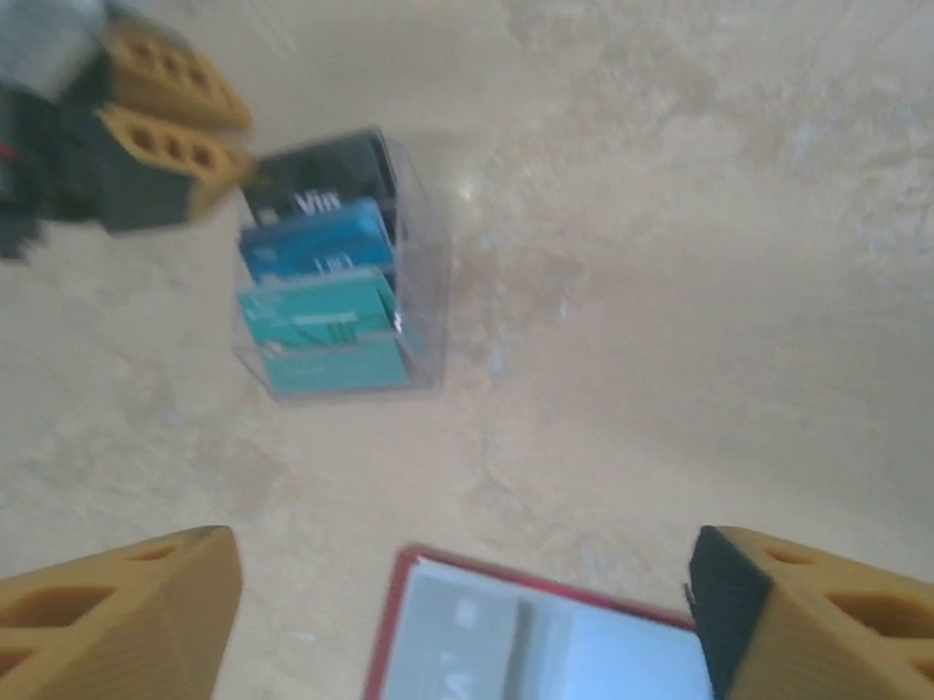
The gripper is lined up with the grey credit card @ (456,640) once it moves one centimetre to the left and fifteen centimetres down.
